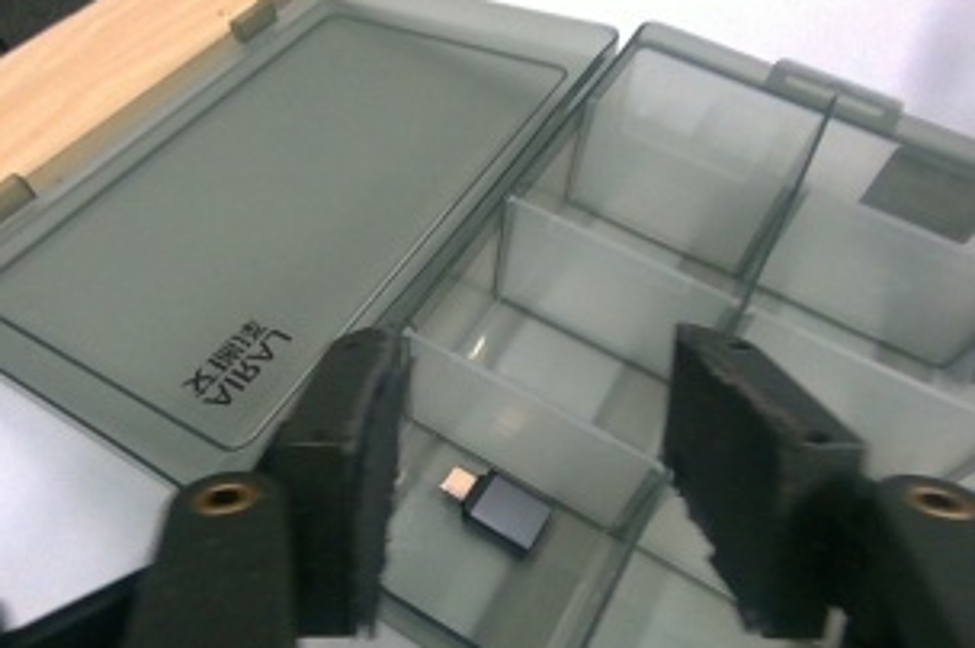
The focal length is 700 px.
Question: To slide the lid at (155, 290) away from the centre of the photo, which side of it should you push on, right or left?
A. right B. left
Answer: A.

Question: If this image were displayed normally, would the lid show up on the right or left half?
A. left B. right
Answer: A.

